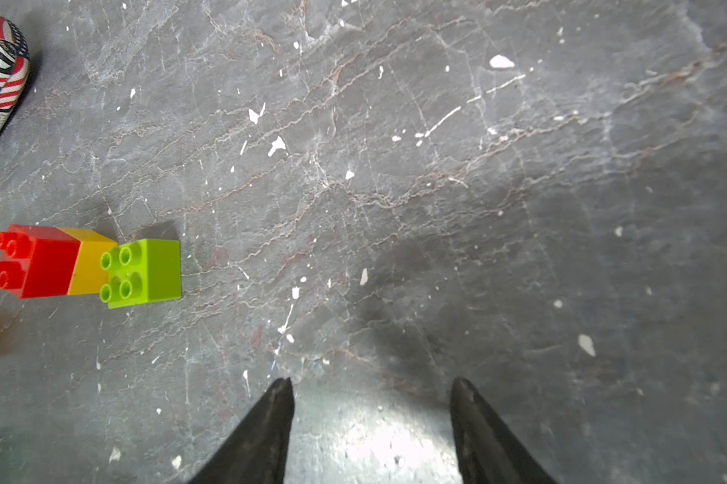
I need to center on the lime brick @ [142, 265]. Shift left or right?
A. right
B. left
B

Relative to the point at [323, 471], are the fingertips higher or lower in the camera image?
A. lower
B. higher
B

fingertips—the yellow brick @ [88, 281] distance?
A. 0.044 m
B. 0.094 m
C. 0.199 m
C

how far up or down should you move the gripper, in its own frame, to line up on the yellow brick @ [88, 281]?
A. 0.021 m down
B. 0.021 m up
A

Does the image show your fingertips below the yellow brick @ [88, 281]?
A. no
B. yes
B

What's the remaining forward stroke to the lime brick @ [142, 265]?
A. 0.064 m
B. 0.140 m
A

